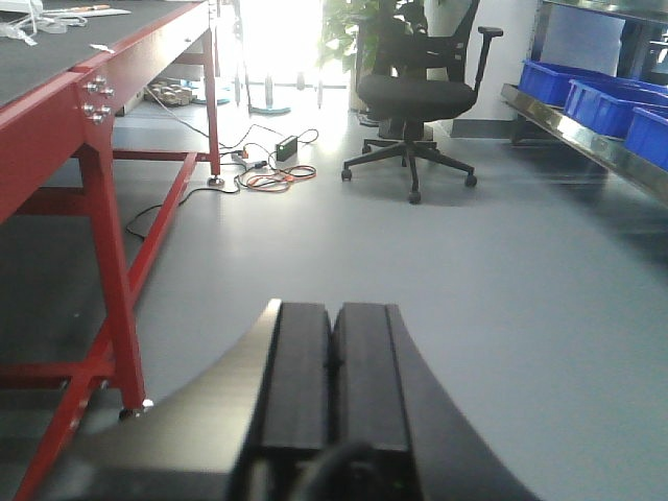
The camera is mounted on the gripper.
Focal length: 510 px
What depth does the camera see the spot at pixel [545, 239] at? I'd estimate 214.1 centimeters.
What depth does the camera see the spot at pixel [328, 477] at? I'd estimate 7.3 centimeters.
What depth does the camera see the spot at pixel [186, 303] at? I'd estimate 157.2 centimeters.
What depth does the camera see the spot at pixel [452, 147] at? I'd estimate 315.4 centimeters.
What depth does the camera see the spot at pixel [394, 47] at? I'd estimate 272.8 centimeters.
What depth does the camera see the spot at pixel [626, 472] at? I'd estimate 114.8 centimeters.
